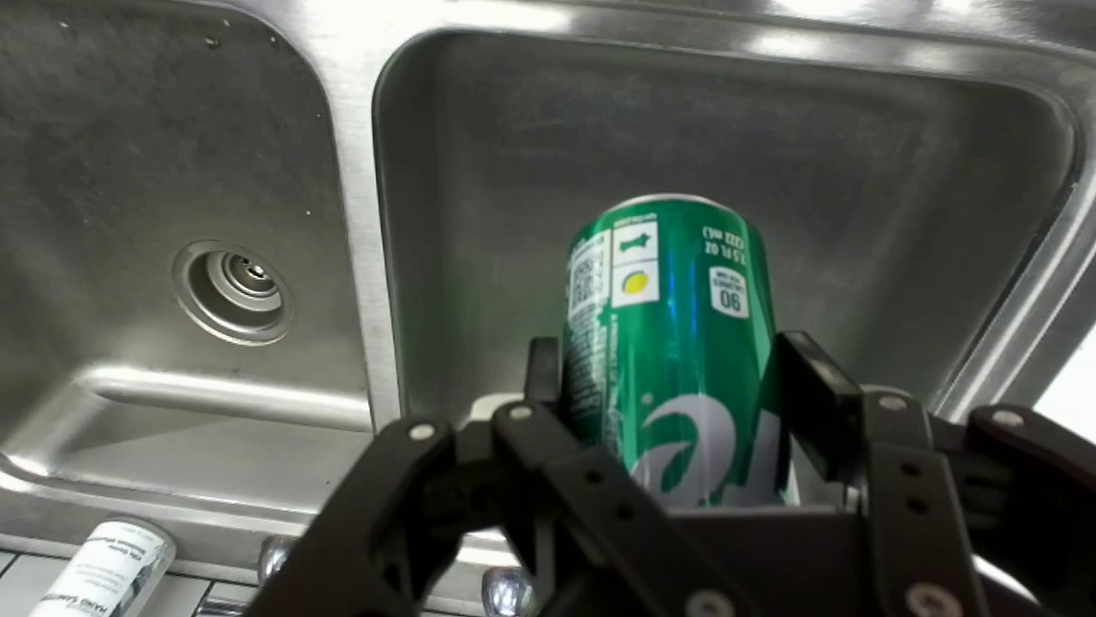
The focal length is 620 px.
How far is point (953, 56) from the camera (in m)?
0.278
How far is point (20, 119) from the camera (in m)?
0.488
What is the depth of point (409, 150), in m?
0.383
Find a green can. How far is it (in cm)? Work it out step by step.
Pixel: (668, 332)
Edges: (565, 355), (771, 347)
Apparent size = sqrt((771 - 565)^2 + (355 - 347)^2) = 206 px
Physical size: about 4.9 cm
Distance = focal length * physical size / apparent size = 620 * 4.9 / 206 = 14.7 cm
